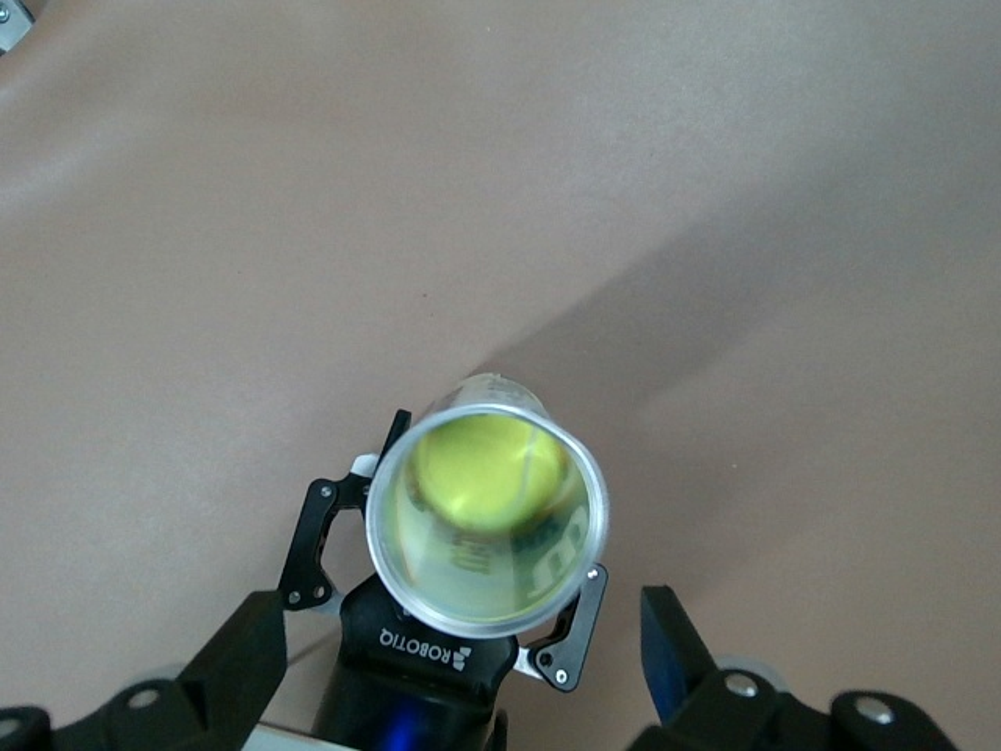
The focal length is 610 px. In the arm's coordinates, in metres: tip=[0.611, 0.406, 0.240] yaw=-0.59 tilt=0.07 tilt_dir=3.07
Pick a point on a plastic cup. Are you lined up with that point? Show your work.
Plastic cup: at (488, 509)
Spot straight below the gripper: (481, 519)
Offset right in the image: about 0.003 m
Offset up in the image: about 0.003 m
Image right, in the arm's axes = (cos(yaw), sin(yaw)) = (cos(-0.59), sin(-0.59)) = (0.831, -0.556)
Image up, in the arm's axes = (-sin(yaw), cos(yaw)) = (0.556, 0.831)
Move = offset right * image right + offset up * image up = 0.003 * (0.831, -0.556) + 0.003 * (0.556, 0.831) = (0.004, 0.001) m
New position = tip + move = (0.611, 0.406) + (0.004, 0.001) = (0.615, 0.407) m
Length of the move = sqrt(0.004^2 + 0.001^2) = 0.004 m
Lined up (within 0.02 m)? 0.004 < 0.02, so yes
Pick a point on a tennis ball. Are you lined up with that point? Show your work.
Tennis ball: at (488, 470)
Spot straight below the gripper: (481, 519)
Offset right in the image: about 0.003 m
Offset up in the image: about 0.017 m
Image right, in the arm's axes = (cos(yaw), sin(yaw)) = (cos(-0.59), sin(-0.59)) = (0.831, -0.556)
Image up, in the arm's axes = (-sin(yaw), cos(yaw)) = (0.556, 0.831)
Move = offset right * image right + offset up * image up = 0.003 * (0.831, -0.556) + 0.017 * (0.556, 0.831) = (0.012, 0.012) m
New position = tip + move = (0.611, 0.406) + (0.012, 0.012) = (0.623, 0.418) m
Length of the move = sqrt(0.012^2 + 0.012^2) = 0.017 m
Lined up (within 0.02 m)? 0.017 < 0.02, so yes
